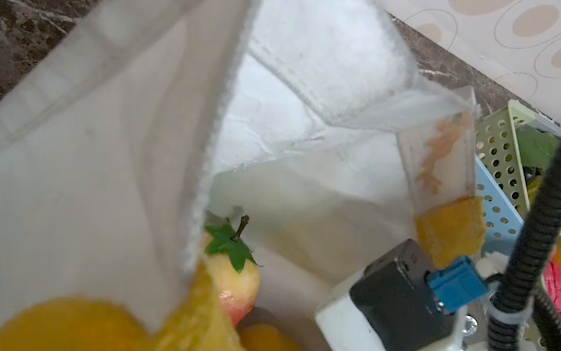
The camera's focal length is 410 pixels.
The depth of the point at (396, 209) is 0.197 m.
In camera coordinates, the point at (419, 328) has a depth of 0.141 m.
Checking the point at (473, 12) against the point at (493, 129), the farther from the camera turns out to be the point at (473, 12).
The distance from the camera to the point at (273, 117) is 0.169 m.
